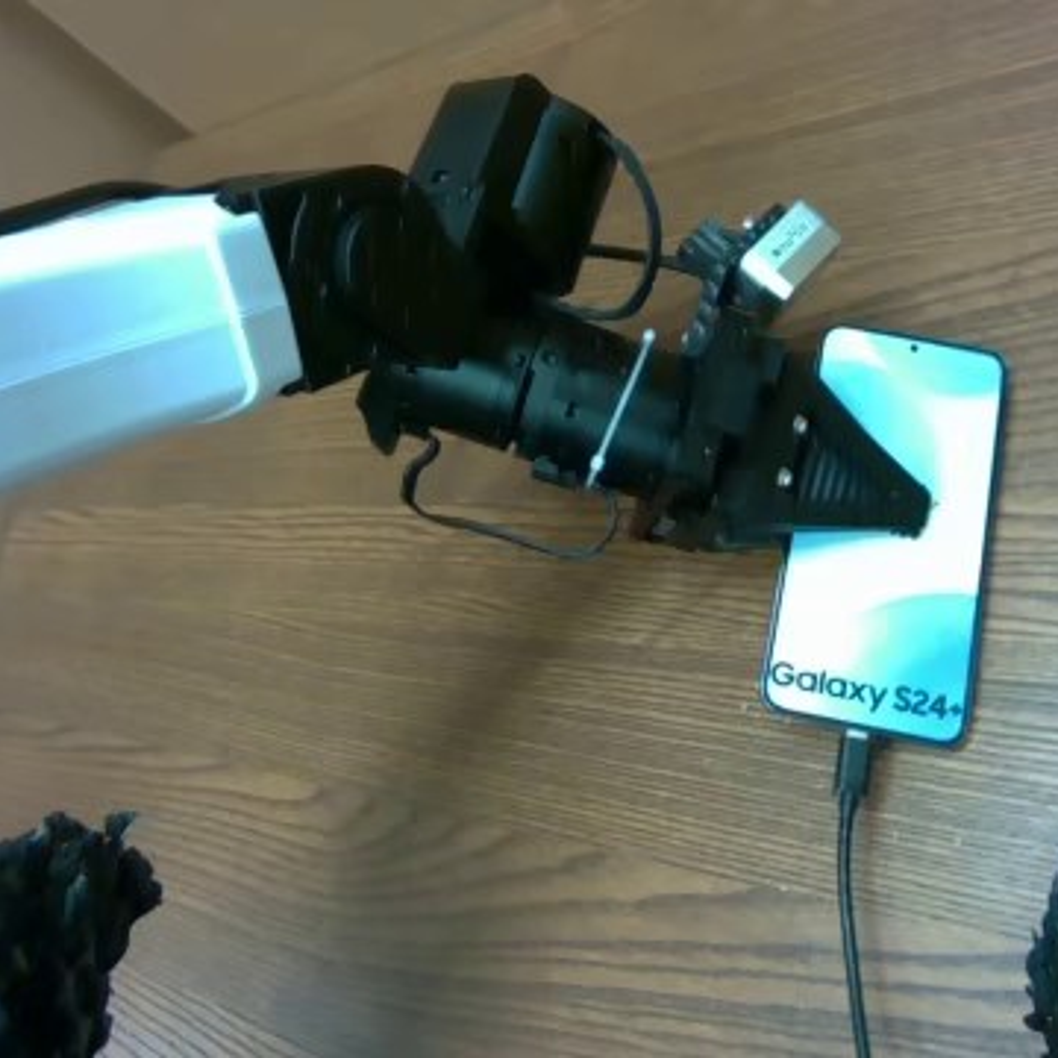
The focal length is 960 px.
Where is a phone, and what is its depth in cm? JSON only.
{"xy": [871, 671], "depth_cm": 36.4}
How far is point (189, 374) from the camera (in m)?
0.25
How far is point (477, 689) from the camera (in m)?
0.48
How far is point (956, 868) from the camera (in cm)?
34.0
